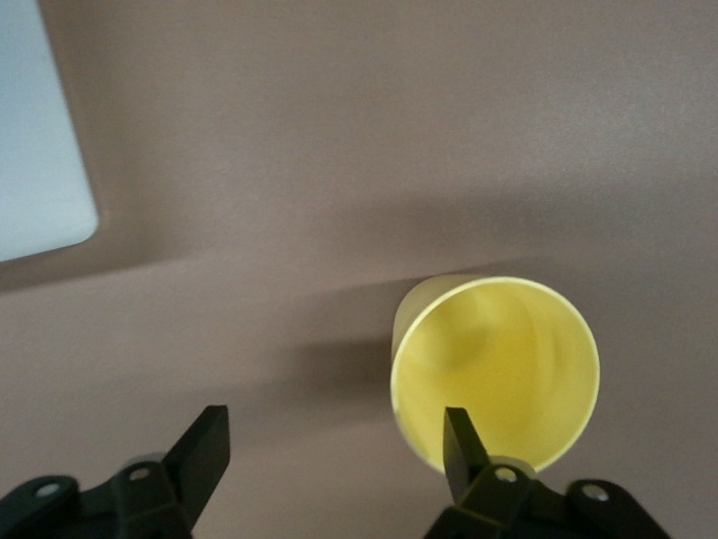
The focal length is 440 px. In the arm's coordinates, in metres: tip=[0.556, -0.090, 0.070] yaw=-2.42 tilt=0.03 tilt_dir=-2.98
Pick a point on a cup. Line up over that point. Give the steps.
Cup: at (499, 348)
Where the gripper would land: (340, 375)
Offset right in the image ≈ 0.083 m
Offset up in the image ≈ 0.016 m
Image right, in the arm's axes = (cos(yaw), sin(yaw)) = (cos(-2.42), sin(-2.42)) = (-0.751, -0.661)
Image up, in the arm's axes = (-sin(yaw), cos(yaw)) = (0.661, -0.751)
Move = offset right * image right + offset up * image up = 0.083 * (-0.751, -0.661) + 0.016 * (0.661, -0.751) = (-0.052, -0.067) m
Goal = tip + move = (0.556, -0.090) + (-0.052, -0.067) = (0.504, -0.157) m
Length of the move = sqrt((-0.052)^2 + (-0.067)^2) = 0.085 m
Lined up before the move (within 0.02 m)? 0.085 >= 0.02, so no
